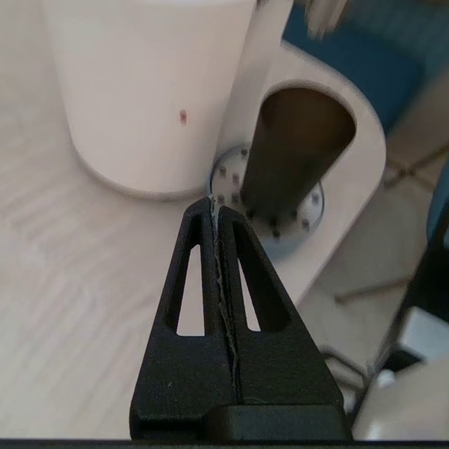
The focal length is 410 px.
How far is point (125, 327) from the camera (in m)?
0.386
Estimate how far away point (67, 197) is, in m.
0.450
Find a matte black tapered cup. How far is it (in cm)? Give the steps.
Position in the image: (305, 130)
Opposite edges: (243, 200), (328, 95)
Span in the image = √((328 − 243)² + (200 − 95)²) = 135 px
Actual span ≈ 11.8 cm
Distance from the camera = focal length × actual span ÷ span in the image = 410 × 11.8 ÷ 135 = 35.8 cm
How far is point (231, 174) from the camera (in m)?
0.423
